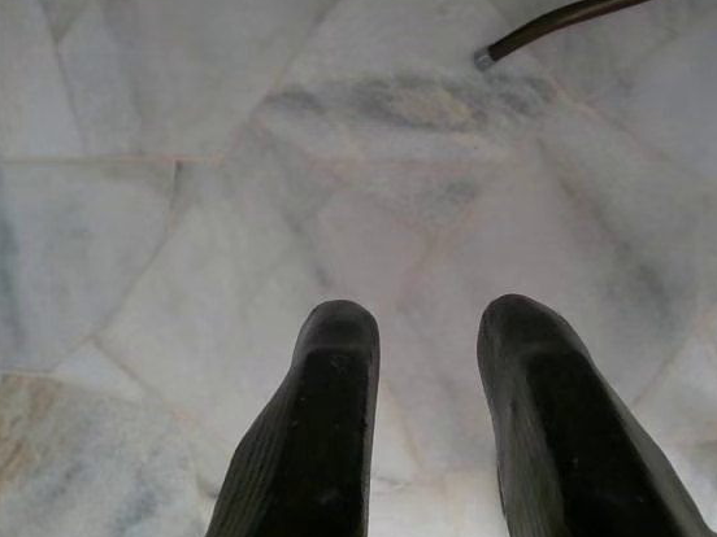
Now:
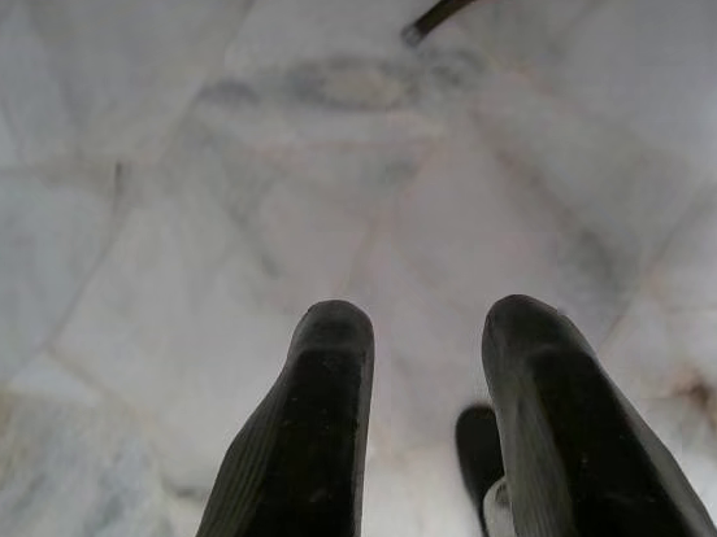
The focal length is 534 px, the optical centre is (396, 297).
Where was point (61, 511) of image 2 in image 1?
[95, 503]
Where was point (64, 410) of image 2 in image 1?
[105, 402]
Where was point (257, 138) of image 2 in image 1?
[320, 149]
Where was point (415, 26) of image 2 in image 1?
[487, 51]
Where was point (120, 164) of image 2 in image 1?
[180, 163]
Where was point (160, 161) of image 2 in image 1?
[220, 164]
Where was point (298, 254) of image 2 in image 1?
[352, 267]
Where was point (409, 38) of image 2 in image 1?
[481, 62]
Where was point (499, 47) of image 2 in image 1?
[568, 78]
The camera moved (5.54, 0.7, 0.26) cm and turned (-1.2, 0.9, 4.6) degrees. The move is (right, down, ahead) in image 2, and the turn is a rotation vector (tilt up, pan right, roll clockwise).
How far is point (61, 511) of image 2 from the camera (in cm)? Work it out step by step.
Match in image 1: (95, 503)
Lens distortion: small
Without the rotation = (95, 503) rotated by (1.2, -0.9, -4.6) degrees = (104, 516)
Shift in x = 104 - 61 = 43 px
Pixels from centre = 104 - 396 = -292 px
Depth = (focal length * move right - pixels from centre * move ahead) / shift = (534 * 5.54 - (-292) * 0.26) / 43 = (2958.36 - (-75.92)) / 43 = 3034.28 / 43 = 70.6 cm
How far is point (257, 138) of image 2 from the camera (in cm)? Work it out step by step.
Match in image 1: (320, 149)
Lens distortion: small
Without the rotation = (320, 149) rotated by (1.2, -0.9, -4.6) degrees = (299, 143)
Shift in x = 299 - 257 = 42 px
Pixels from centre = 299 - 396 = -97 px
Depth = (focal length * move right - pixels from centre * move ahead) / shift = (534 * 5.54 - (-97) * 0.26) / 42 = (2958.36 - (-25.22)) / 42 = 2983.58 / 42 = 71.0 cm
